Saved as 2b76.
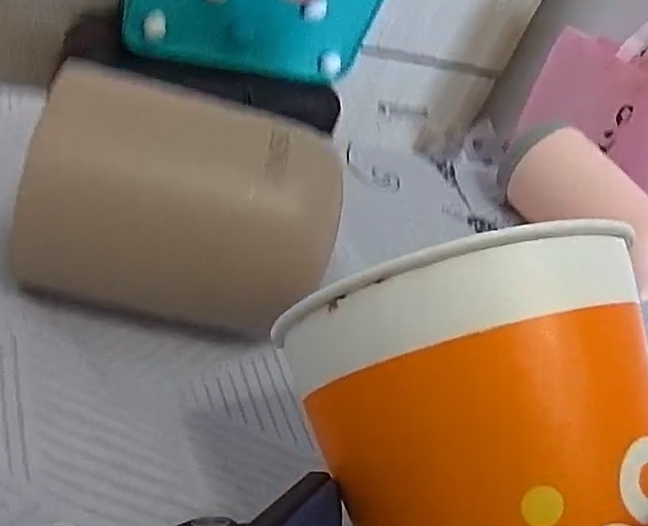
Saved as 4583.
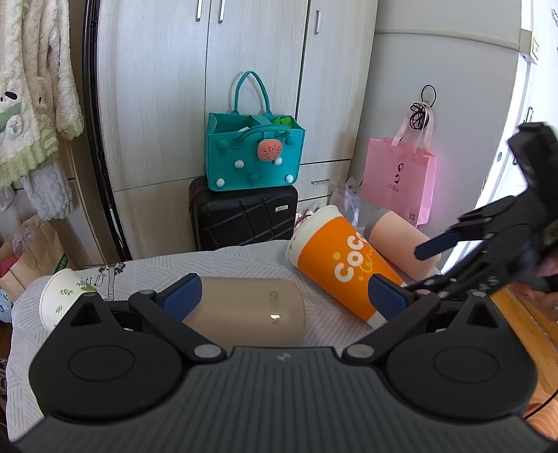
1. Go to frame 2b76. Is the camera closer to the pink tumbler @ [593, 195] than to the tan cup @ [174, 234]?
no
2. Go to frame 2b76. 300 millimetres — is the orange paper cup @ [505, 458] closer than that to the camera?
yes
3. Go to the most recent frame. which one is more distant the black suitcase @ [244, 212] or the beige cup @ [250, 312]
the black suitcase
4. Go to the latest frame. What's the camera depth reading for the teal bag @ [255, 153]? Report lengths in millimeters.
about 735 millimetres
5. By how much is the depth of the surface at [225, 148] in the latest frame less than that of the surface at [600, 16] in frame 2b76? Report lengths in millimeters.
403 millimetres
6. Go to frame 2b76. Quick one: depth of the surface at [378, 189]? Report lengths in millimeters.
about 394 millimetres
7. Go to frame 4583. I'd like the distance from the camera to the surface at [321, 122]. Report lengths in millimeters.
about 1025 millimetres
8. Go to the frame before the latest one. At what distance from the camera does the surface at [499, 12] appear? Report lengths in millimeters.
about 1174 millimetres
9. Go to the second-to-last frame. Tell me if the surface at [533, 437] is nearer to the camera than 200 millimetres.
yes
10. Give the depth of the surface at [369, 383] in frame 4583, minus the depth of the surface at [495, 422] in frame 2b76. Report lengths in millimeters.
-72 millimetres
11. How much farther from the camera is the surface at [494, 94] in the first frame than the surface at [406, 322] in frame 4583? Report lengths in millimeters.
1223 millimetres
